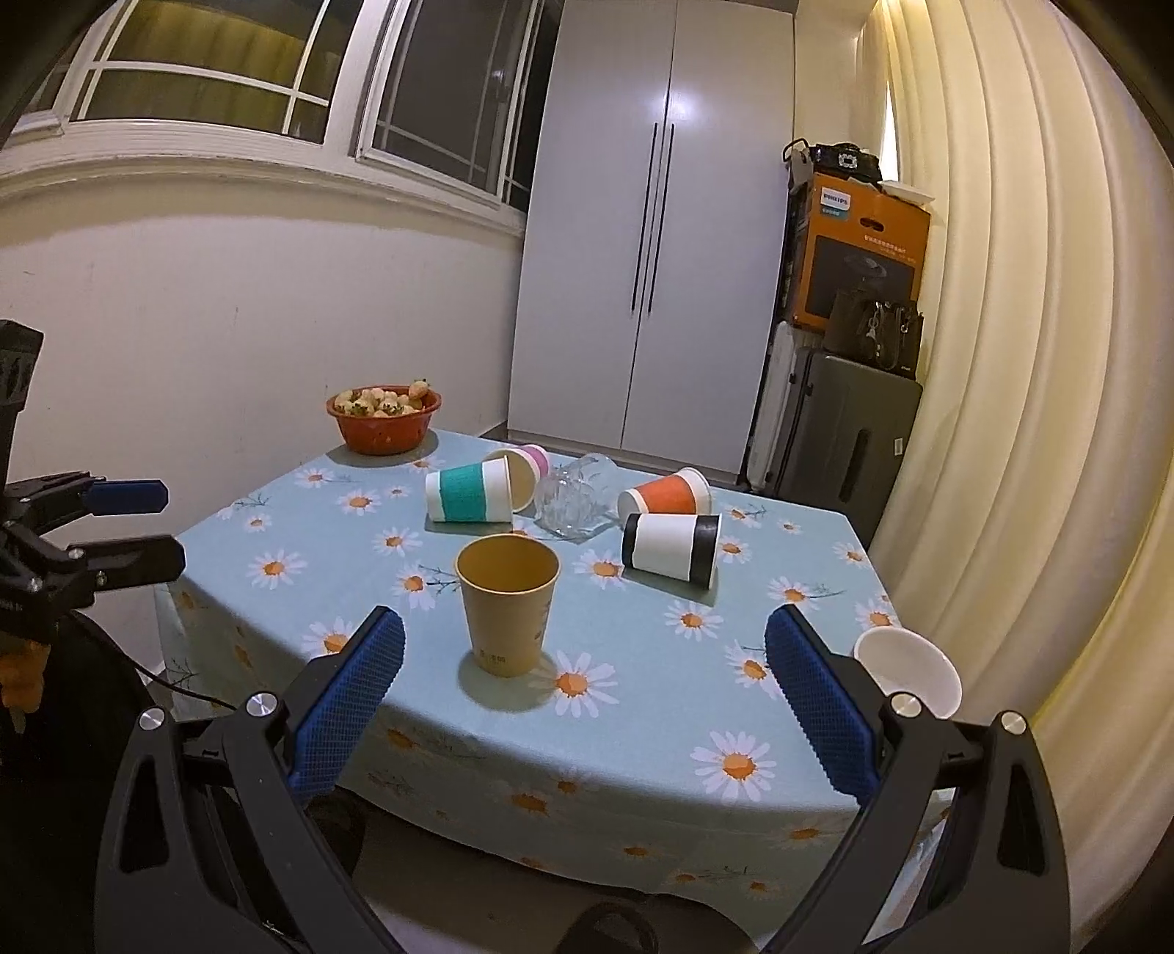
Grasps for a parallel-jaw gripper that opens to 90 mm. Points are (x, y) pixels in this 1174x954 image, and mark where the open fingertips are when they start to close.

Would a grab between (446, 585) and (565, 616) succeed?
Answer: Yes

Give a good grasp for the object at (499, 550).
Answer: [[442, 591], [571, 597]]

